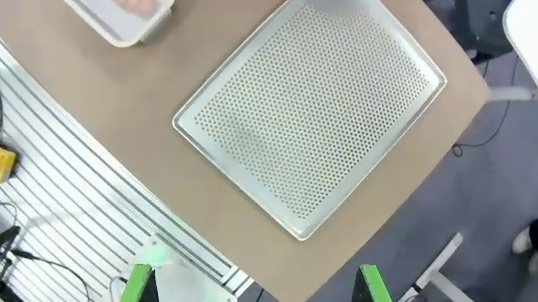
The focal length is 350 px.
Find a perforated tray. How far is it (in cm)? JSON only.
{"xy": [307, 105], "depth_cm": 57.5}
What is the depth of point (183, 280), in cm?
70.7
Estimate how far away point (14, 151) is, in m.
0.691
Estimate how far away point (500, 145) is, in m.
1.511
